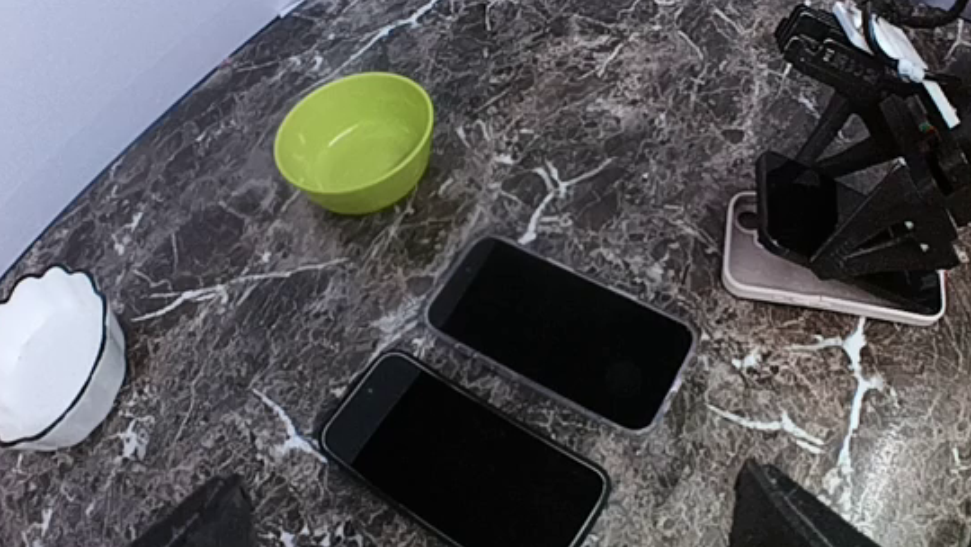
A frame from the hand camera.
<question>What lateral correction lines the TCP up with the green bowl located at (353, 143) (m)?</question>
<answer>Probably 0.099m to the left.</answer>
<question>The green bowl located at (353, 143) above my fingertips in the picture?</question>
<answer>Yes.</answer>
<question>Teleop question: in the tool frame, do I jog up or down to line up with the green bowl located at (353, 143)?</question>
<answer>Move the gripper down.</answer>
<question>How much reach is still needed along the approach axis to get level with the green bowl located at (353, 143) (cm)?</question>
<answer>Roughly 36.6cm.</answer>
